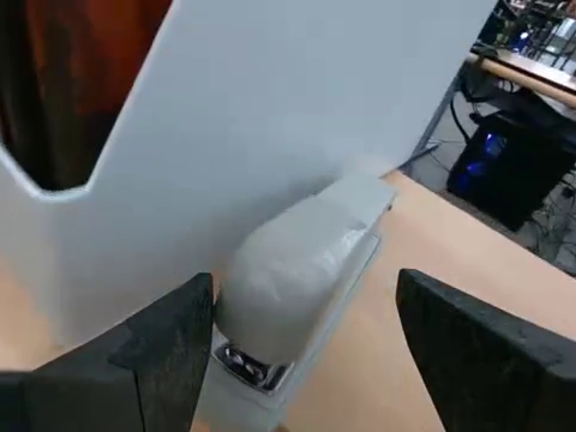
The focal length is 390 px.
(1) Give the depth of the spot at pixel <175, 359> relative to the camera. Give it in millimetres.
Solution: Maybe 71 millimetres.
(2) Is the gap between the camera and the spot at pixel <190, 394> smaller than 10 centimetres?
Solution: yes
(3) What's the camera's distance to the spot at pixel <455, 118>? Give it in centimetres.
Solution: Close to 263.8 centimetres.
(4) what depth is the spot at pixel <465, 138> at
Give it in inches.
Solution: Depth: 103.3 inches.
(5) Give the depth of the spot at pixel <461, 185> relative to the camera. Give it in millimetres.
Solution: Estimated at 2323 millimetres.
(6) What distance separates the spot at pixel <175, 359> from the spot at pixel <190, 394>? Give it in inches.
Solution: Somewhere around 0.5 inches.
